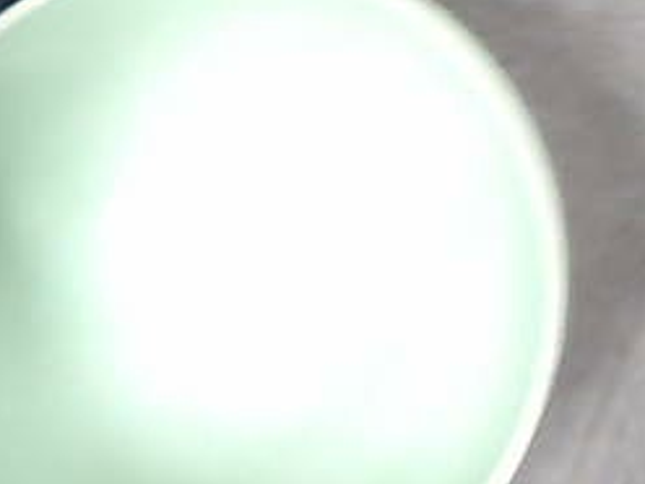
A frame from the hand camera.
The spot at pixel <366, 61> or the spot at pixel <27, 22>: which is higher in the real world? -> spot at pixel <27, 22>
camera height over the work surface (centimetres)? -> 26.5
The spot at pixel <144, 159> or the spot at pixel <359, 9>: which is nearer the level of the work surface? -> spot at pixel <144, 159>
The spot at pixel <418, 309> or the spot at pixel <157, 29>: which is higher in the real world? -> spot at pixel <157, 29>
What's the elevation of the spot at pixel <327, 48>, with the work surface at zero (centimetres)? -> 2.9
